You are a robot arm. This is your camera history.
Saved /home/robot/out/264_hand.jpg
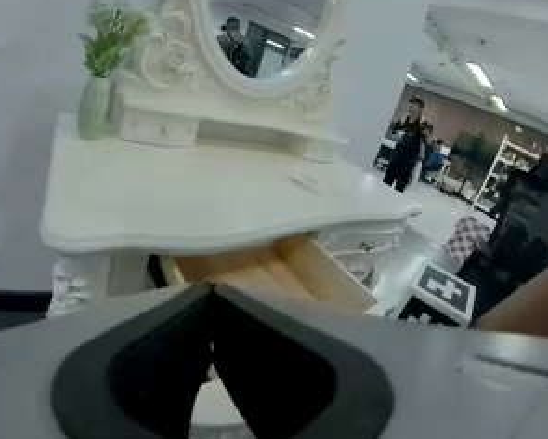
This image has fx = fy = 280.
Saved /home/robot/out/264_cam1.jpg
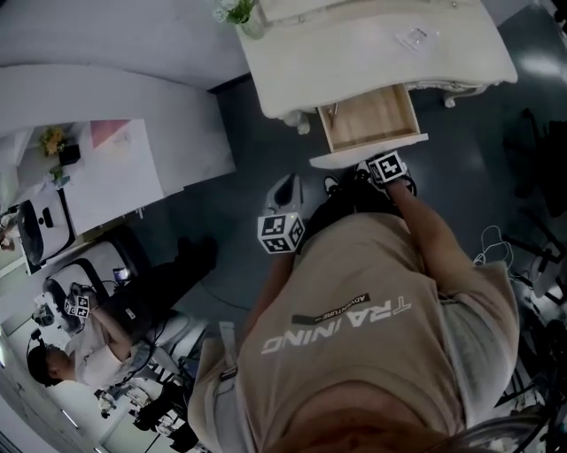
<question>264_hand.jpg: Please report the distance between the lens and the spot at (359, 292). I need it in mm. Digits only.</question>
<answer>560</answer>
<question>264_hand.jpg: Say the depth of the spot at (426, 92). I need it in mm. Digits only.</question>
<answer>5196</answer>
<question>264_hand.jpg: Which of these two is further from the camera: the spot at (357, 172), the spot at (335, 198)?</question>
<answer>spot at (357, 172)</answer>
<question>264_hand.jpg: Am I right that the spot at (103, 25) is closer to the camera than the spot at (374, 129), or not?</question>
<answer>Yes</answer>
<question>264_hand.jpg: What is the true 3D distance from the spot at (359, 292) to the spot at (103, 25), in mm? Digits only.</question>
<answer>688</answer>
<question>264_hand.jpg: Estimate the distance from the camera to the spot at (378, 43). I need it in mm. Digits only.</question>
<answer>1016</answer>
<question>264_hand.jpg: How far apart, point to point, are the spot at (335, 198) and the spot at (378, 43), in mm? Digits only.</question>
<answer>790</answer>
